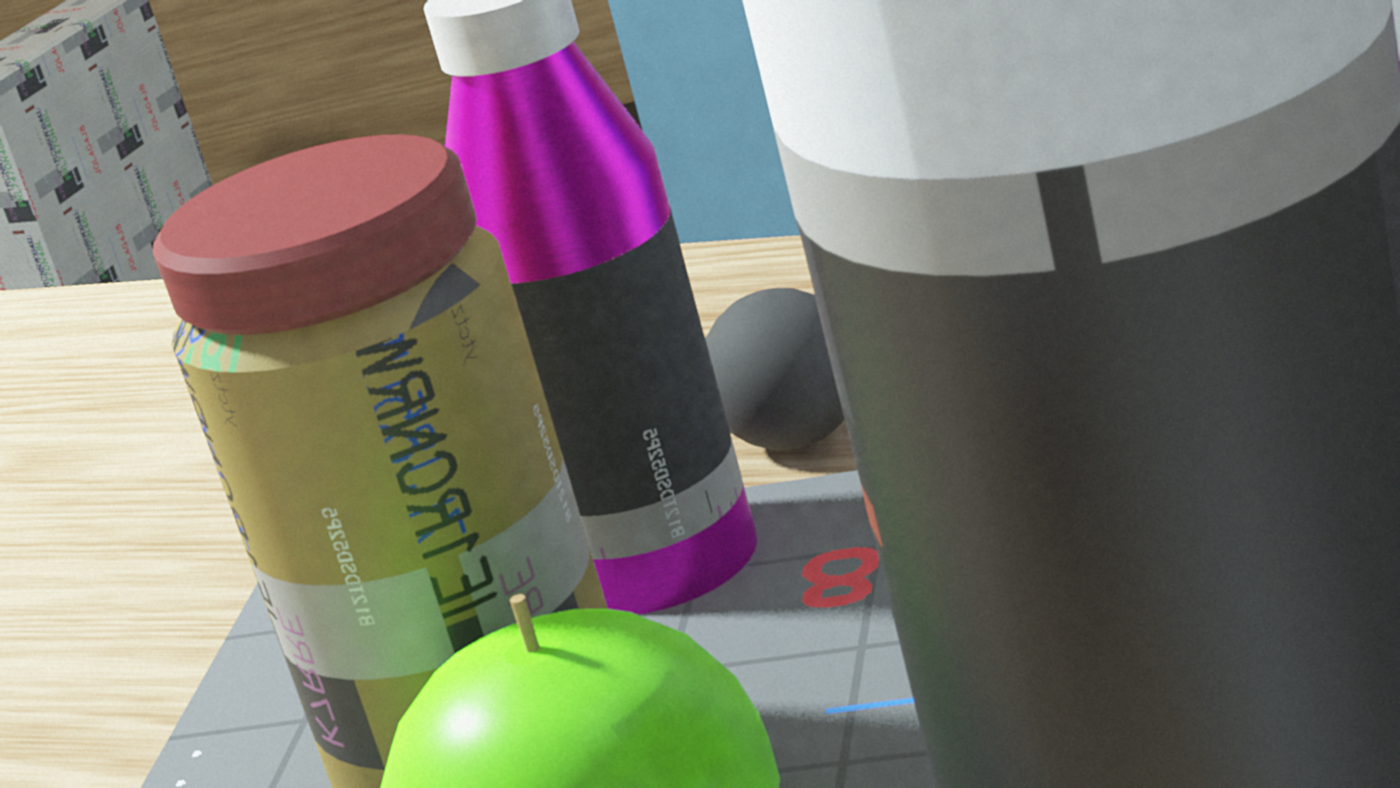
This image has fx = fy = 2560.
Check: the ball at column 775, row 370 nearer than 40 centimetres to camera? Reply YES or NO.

NO

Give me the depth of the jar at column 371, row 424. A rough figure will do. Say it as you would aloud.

forty-five centimetres

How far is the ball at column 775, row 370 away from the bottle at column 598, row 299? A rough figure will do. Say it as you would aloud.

eight centimetres

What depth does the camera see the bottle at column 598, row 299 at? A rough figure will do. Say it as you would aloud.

fifty-four centimetres

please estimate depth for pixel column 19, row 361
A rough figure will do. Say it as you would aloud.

eighty-two centimetres

